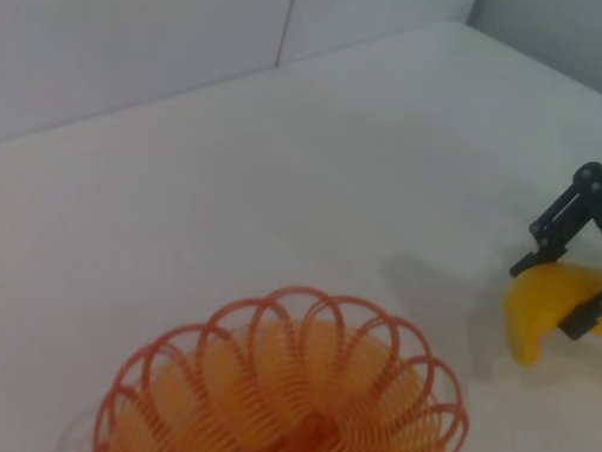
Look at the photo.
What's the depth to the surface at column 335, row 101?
26.6 in
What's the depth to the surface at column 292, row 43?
26.9 in
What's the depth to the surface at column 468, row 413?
15.8 in
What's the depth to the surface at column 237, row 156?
22.0 in
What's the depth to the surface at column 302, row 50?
27.8 in
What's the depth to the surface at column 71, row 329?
15.0 in
